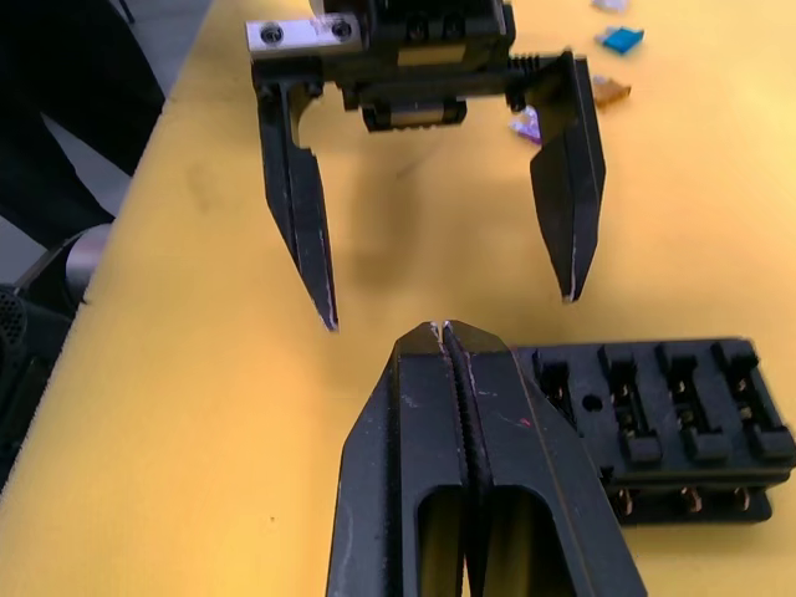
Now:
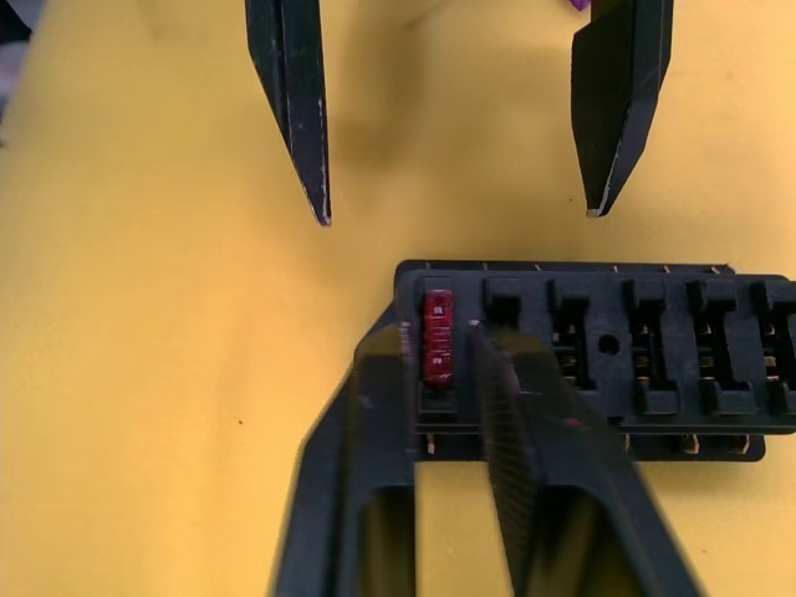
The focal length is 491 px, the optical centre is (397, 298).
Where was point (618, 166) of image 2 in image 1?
[578, 257]
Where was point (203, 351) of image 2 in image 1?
[241, 457]
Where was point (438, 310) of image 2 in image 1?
moved
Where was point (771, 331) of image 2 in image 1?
[741, 387]
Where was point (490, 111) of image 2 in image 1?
[474, 232]
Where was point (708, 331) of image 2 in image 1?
[682, 388]
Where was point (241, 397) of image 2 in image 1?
[275, 496]
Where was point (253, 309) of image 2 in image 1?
[283, 416]
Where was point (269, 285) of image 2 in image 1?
[296, 395]
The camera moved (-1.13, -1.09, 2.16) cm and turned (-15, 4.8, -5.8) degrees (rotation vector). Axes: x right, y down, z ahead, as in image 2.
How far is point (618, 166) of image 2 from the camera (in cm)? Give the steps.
In image 1: (578, 257)
Lens distortion: small
Without the rotation = (578, 257) rotated by (15, -4.8, 5.8) degrees = (550, 142)
Shift in x = 550 - 618 = -68 px
Pixels from centre = 550 - 397 = 153 px
Depth = (focal length * move right - pixels from centre * move ahead) / shift = (491 * (-1.13) - 153 * 2.16) / (-68) = (-554.83 - 330.48) / (-68) = -885.31 / (-68) = 13.0 cm
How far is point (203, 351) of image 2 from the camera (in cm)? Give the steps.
In image 1: (241, 457)
Lens distortion: small
Without the rotation = (241, 457) rotated by (15, -4.8, 5.8) degrees = (194, 308)
Shift in y = 308 - 351 = -43 px
Pixels from centre = 308 - 298 = 10 px
Depth = (focal length * move down - pixels from centre * move ahead) / shift = (491 * (-1.09) - 10 * 2.16) / (-43) = (-535.19 - 21.6) / (-43) = -556.79 / (-43) = 12.9 cm
